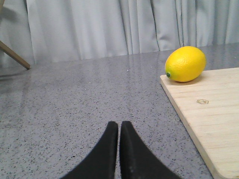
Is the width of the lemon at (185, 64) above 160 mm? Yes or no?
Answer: No.
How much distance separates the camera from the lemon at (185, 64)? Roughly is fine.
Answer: 34 cm, roughly.
